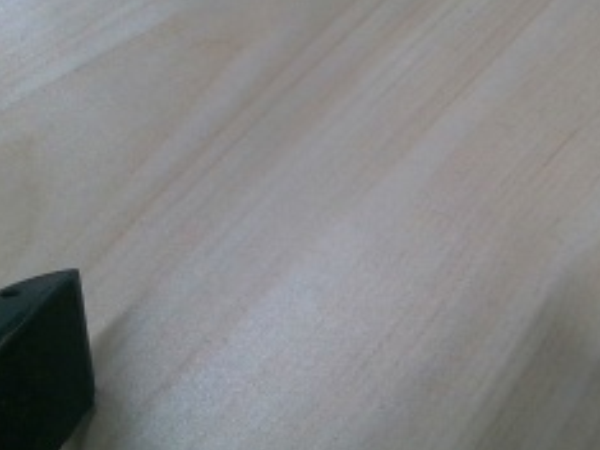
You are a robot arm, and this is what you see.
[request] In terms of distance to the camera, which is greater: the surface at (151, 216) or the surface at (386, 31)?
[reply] surface at (386, 31)
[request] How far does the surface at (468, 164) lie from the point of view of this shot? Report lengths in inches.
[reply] 6.2
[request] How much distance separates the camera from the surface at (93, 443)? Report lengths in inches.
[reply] 4.1
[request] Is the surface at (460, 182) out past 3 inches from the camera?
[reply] yes
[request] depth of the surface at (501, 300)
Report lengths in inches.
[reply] 5.3
